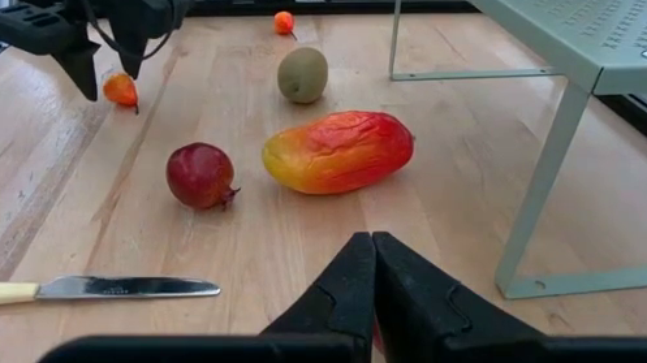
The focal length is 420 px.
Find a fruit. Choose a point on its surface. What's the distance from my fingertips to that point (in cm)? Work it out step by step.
Where the fingertips would meet: pixel (370, 246), depth ≈ 10.9 cm
Fruit: pixel (328, 156), depth ≈ 31.4 cm
Ahead = object depth − fingertip depth = 31.4 − 10.9 = 20.5 cm
Right of the fingertips ≈ -1.1 cm
Down from the fingertips ≈ -3.2 cm
Total distance = √(ahead² + right² + down²) = √(20.5² + (-1.1)² + (-3.2)²) = 20.8 cm
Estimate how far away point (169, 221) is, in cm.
31.2
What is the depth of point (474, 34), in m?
0.642
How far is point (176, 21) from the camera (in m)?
0.362
